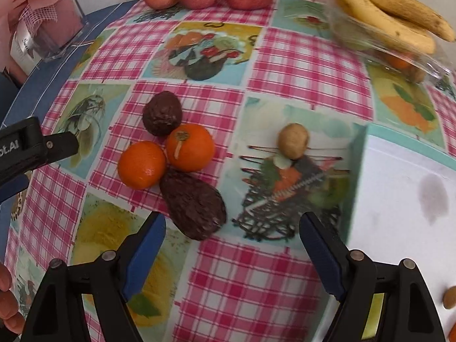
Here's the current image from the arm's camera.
What does the small brown fruit at [293, 138] measure across in centimeters?
Answer: Around 2.3 cm
depth of the small brown fruit at [293, 138]
Measure in centimeters.
Answer: Around 13.6 cm
distance from camera to the dark wrinkled avocado at [163, 111] in centimeters?
Answer: Around 14.6 cm
